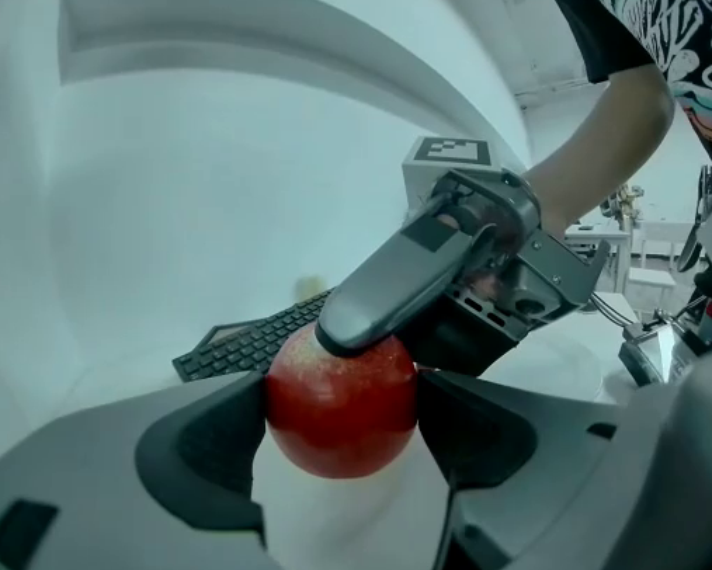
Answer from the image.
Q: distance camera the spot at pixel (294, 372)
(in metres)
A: 0.073 metres.
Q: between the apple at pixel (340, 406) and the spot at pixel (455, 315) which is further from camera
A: The spot at pixel (455, 315).
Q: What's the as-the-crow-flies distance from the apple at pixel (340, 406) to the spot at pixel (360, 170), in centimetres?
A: 63.5 centimetres.
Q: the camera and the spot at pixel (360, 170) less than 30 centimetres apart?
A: No.
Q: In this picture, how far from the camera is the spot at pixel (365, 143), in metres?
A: 0.577 metres.
